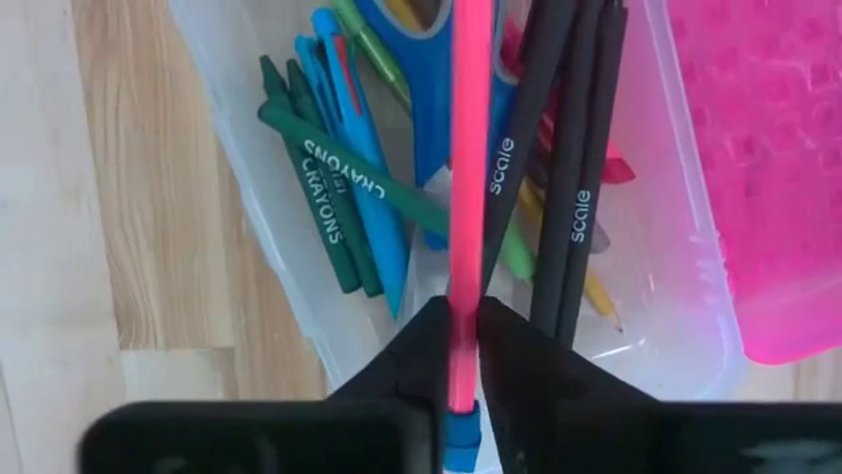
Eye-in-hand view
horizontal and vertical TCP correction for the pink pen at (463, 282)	1mm to the left; 14mm up.
